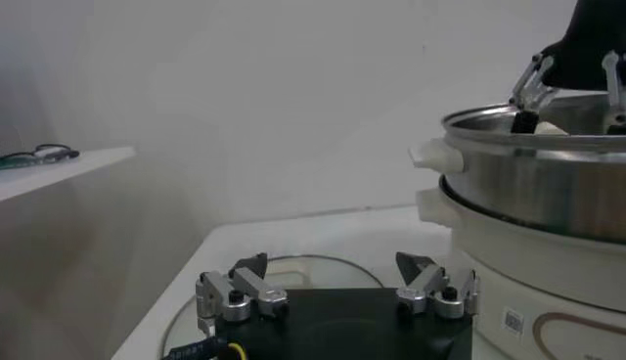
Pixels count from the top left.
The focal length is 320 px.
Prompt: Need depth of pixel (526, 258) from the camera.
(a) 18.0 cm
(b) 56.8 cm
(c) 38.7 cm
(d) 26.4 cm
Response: d

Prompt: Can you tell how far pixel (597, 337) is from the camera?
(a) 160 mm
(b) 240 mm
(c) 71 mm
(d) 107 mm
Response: b

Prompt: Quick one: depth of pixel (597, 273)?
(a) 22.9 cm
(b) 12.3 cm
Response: a

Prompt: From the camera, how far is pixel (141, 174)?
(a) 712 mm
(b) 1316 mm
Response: a

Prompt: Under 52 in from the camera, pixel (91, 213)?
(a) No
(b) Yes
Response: b

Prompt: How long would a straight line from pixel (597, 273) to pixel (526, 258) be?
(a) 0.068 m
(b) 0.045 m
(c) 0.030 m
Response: b

